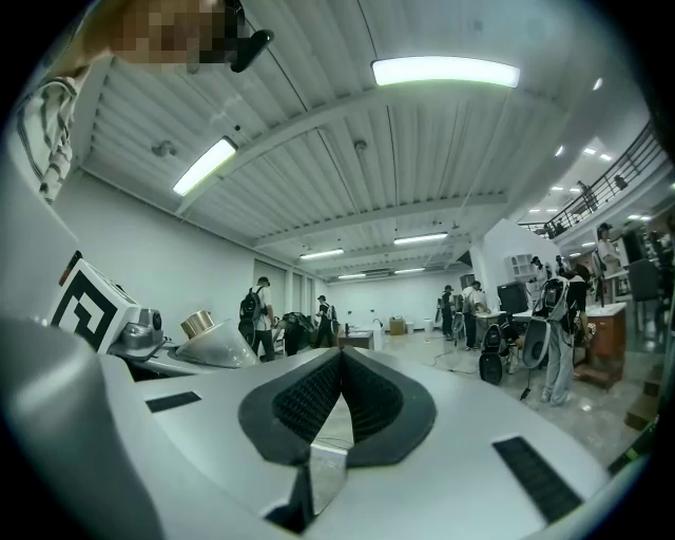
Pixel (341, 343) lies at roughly 224.6cm from the camera.
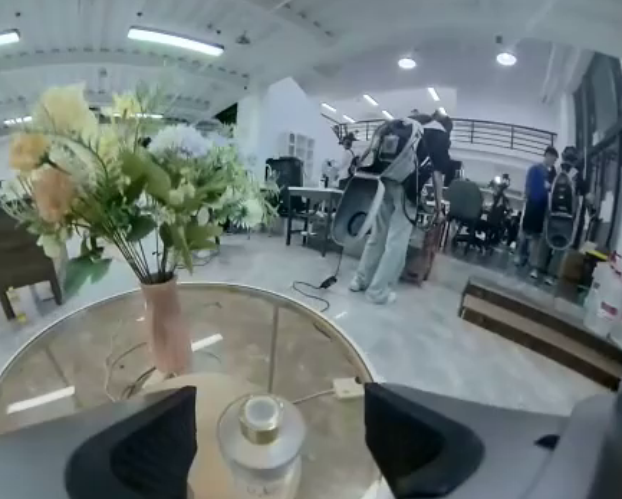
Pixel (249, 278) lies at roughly 171.0cm from the camera.
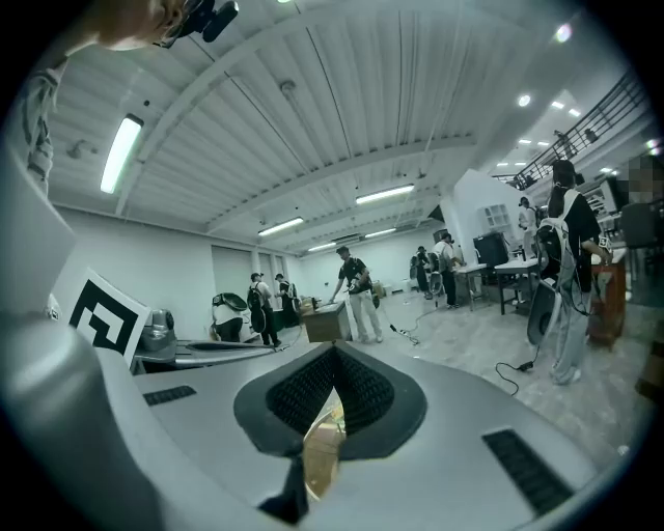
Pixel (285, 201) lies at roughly 297.3cm from the camera.
